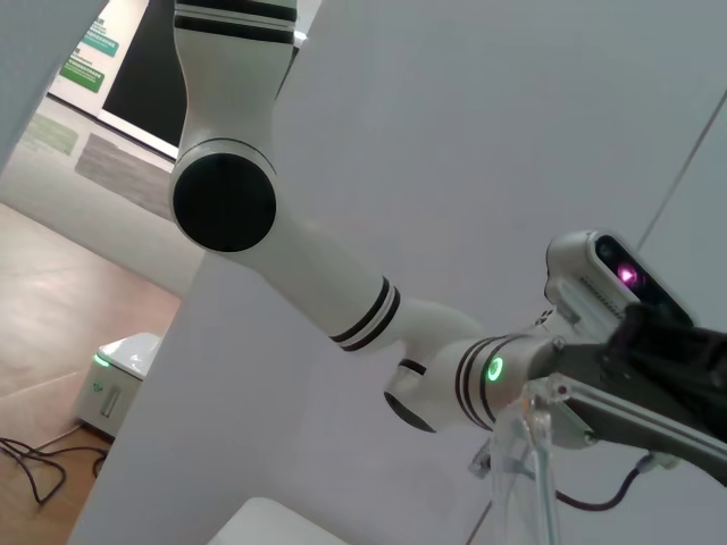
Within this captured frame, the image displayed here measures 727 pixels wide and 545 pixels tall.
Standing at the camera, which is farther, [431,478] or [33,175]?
[33,175]

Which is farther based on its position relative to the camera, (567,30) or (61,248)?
(61,248)

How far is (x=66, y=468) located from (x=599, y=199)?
129.1 centimetres

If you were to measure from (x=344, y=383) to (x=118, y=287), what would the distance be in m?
1.977

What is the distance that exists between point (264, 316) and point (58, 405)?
1184mm

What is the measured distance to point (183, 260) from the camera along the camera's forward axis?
2.909 metres

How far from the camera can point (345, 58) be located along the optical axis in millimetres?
700

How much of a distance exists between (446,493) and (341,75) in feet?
1.460

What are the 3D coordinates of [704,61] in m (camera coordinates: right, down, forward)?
(0.321, -0.205, 0.668)

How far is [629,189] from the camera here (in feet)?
2.240

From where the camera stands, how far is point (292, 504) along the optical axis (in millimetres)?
734

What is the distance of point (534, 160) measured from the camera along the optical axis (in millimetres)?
690

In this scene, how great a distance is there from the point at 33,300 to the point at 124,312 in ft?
0.948

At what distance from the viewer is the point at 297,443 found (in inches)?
28.72

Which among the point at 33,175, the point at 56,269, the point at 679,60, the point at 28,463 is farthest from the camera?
the point at 33,175

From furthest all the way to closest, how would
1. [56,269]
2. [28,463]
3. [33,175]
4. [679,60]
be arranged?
[33,175]
[56,269]
[28,463]
[679,60]

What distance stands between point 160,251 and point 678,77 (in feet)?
8.351

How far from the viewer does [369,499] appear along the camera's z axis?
728mm

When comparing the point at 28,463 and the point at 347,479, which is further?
the point at 28,463

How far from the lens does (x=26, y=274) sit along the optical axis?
7.455 feet

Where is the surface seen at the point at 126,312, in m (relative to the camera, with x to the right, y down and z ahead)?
(-0.822, 0.130, 2.327)

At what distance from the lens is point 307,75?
2.308ft

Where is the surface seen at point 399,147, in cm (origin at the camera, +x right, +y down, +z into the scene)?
(2.9, -13.0, 70.1)
